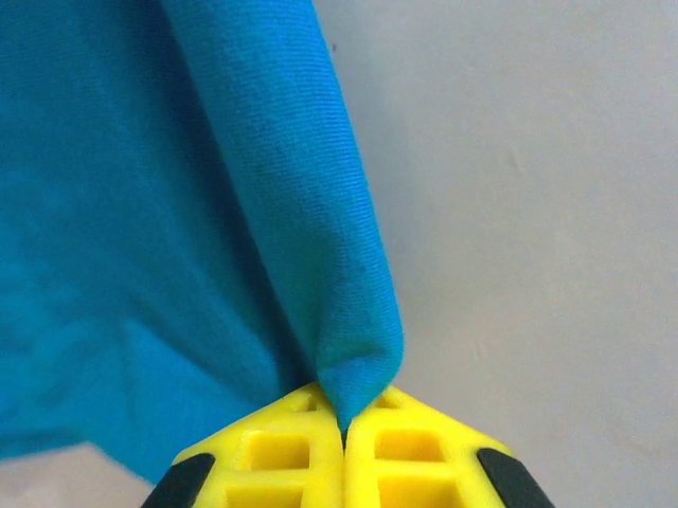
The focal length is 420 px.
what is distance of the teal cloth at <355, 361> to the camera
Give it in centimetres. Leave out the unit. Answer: 8.7
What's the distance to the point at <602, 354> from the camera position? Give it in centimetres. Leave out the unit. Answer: 10.0
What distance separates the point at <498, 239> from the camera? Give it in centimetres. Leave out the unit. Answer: 9.4
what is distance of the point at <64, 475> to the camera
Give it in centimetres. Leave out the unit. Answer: 17.0
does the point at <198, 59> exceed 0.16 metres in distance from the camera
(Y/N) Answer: N
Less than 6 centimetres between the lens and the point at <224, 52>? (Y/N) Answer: N
